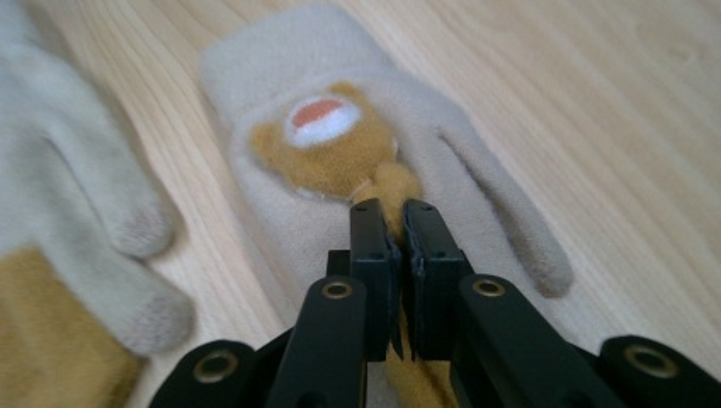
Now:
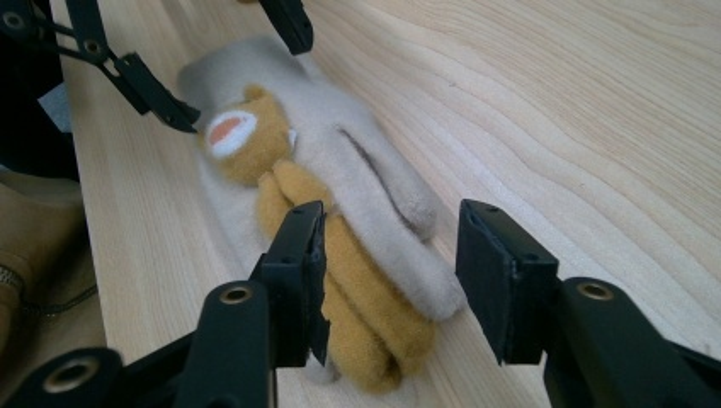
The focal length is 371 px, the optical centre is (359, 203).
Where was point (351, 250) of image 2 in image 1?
[36, 272]
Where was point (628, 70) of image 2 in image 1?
[429, 70]
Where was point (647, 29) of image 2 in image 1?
[459, 25]
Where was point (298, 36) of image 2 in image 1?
moved
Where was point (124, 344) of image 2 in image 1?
out of view
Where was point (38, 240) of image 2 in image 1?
out of view
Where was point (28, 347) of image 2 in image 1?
out of view
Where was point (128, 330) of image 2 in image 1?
out of view
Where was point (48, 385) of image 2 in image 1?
on the gripper
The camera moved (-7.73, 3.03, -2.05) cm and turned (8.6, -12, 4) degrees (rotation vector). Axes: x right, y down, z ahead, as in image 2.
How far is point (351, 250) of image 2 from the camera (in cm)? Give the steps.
Same point in image 1: (36, 272)
Lens distortion: small
With the camera's turn undone = (36, 272) rotated by (-8.6, 12, -4) degrees = (150, 336)
Disparity in x = 150 - 351 = -201 px
Pixels from centre = 150 - 359 = -209 px
Depth = (focal length * move right - pixels from centre * move ahead) / disparity = (371 * (-7.73) - (-209) * (-2.05)) / (-201) = (-2867.83 - 428.45) / (-201) = -3296.28 / (-201) = 16.4 cm
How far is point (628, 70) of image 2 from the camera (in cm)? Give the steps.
Same point in image 1: (429, 70)
Lens distortion: small
With the camera's turn undone = (429, 70) rotated by (-8.6, 12, -4) degrees = (501, 117)
Disparity in x = 501 - 628 = -127 px
Pixels from centre = 501 - 359 = 142 px
Depth = (focal length * move right - pixels from centre * move ahead) / disparity = (371 * (-7.73) - 142 * (-2.05)) / (-127) = (-2867.83 - (-291.1)) / (-127) = -2576.73 / (-127) = 20.3 cm
